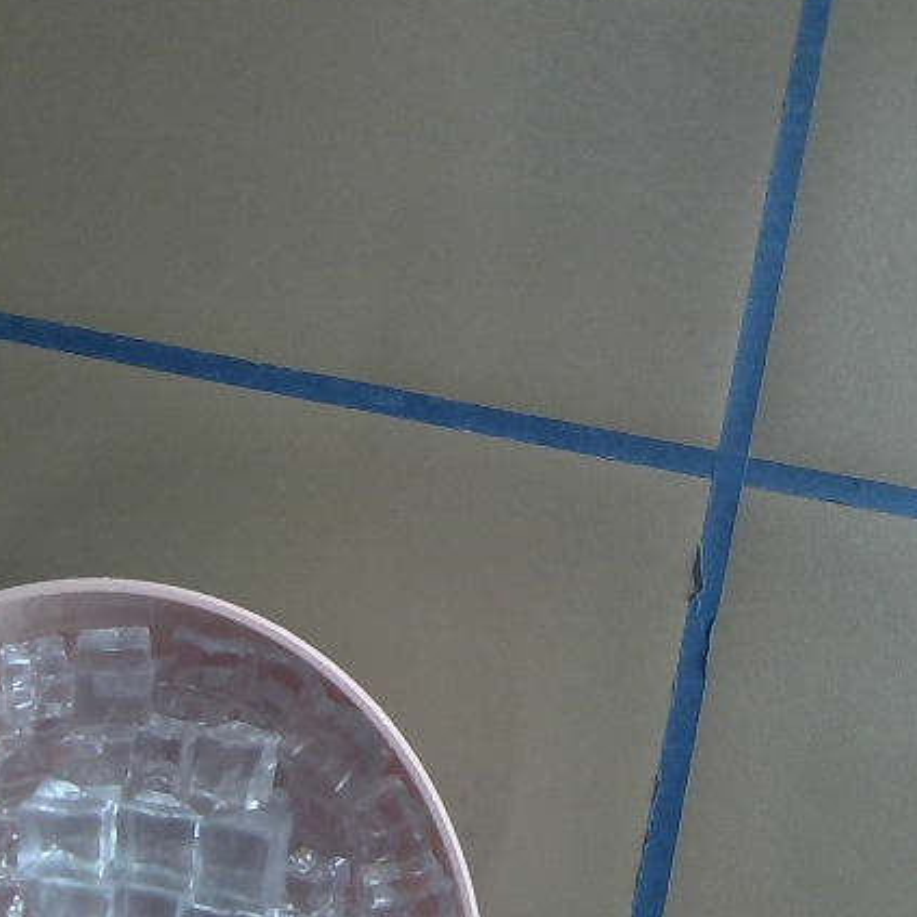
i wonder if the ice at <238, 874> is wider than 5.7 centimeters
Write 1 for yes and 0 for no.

0

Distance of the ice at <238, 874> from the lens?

That's 29.0 centimeters.

